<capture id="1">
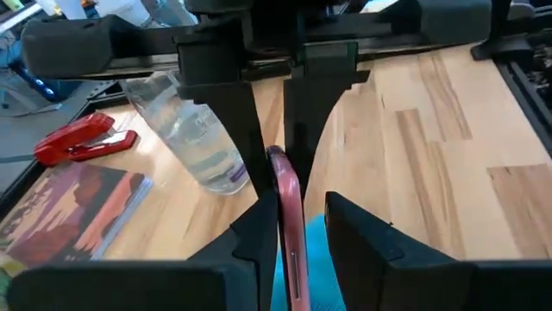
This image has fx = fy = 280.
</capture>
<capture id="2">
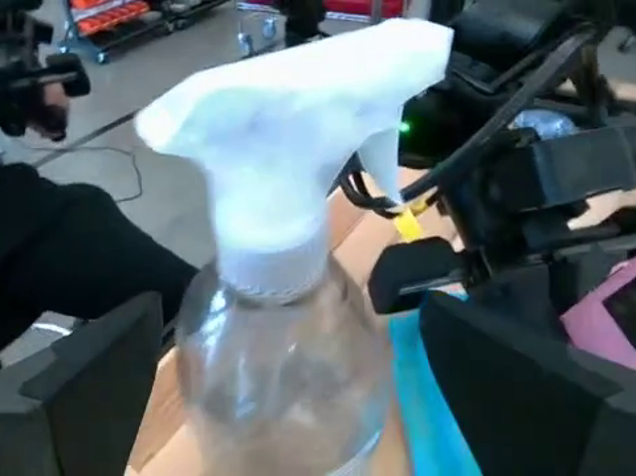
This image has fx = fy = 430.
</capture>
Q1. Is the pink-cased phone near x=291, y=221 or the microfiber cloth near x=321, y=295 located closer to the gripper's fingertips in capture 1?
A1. the pink-cased phone

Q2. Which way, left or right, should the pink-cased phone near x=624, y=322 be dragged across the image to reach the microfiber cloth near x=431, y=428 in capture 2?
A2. left

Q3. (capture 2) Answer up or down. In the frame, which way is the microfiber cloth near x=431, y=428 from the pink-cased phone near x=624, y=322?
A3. down

